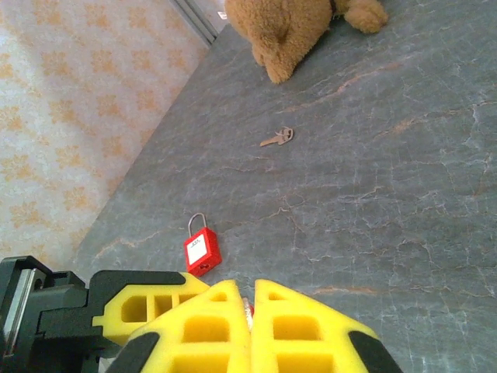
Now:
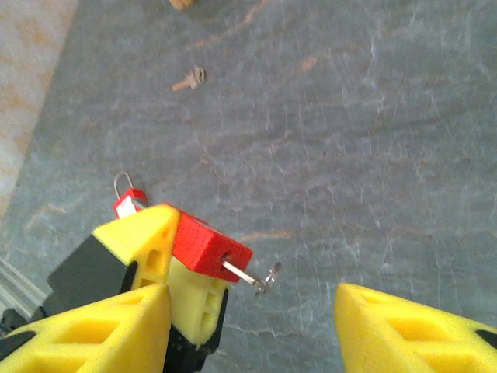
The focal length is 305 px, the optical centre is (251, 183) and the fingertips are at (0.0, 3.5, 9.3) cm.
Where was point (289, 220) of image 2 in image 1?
[374, 276]
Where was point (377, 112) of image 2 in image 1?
[484, 171]
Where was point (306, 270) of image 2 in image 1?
[394, 336]
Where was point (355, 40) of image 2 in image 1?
[454, 107]
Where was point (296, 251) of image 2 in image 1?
[382, 312]
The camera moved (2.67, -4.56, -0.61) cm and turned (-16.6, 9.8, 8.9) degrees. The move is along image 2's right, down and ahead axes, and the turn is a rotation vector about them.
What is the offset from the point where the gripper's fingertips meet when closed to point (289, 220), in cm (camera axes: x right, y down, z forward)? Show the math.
In image 1: (374, 276)
Lens distortion: small
Without the rotation = (374, 276) rotated by (16.6, -9.8, -8.9) degrees = (319, 168)
Shift in y = 168 − 220 = -52 px
Pixels from centre = 168 − 183 = -15 px
Depth = (focal length × move down − pixels from centre × move ahead) ÷ shift = (305 × (-4.56) − (-15) × (-0.61)) ÷ (-52) = (-1390.8 − 9.15) ÷ (-52) = -1399.95 ÷ (-52) = 26.9 cm
Right of the camera = (x − centre x) × depth ÷ focal length = (289 − 251) × 26.9 ÷ 305 = 3.4 cm
Down from the camera = (y − centre y) × depth ÷ focal length = (220 − 183) × 26.9 ÷ 305 = 3.3 cm
Offset = (right, down, depth) − fingertips = (3.4, 3.3, 26.9) − (0.0, 3.5, 9.3) = (3.4, -0.2, 17.6) cm
Would the fingertips close on that exact spot? no
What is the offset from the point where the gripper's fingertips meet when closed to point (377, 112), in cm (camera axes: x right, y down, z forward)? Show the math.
In image 1: (484, 171)
Lens distortion: small
Without the rotation = (484, 171) rotated by (16.6, -9.8, -8.9) degrees = (412, 54)
Shift in y = 54 − 112 = -58 px
Pixels from centre = 54 − 183 = -129 px
Depth = (focal length × move down − pixels from centre × move ahead) ÷ shift = (305 × (-4.56) − (-129) × (-0.61)) ÷ (-58) = (-1390.8 − 78.69) ÷ (-58) = -1469.49 ÷ (-58) = 25.3 cm
Right of the camera ≈ 10.6 cm
Down from the camera ≈ -6.0 cm
Offset = (right, down, depth) − fingertips = (10.6, -6.0, 25.3) − (0.0, 3.5, 9.3) = (10.6, -9.5, 16.0) cm
Would the fingertips close on that exact spot? no
